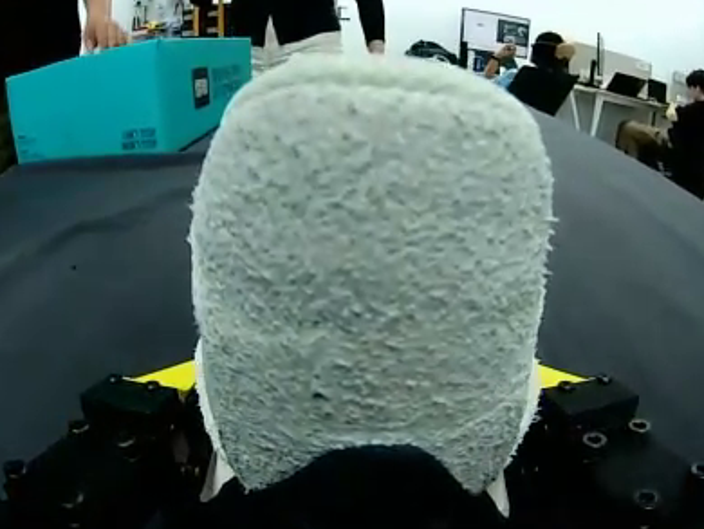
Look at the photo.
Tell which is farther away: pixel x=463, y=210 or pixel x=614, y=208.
pixel x=614, y=208
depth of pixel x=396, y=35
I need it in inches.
103.0
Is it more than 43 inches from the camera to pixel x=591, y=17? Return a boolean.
true
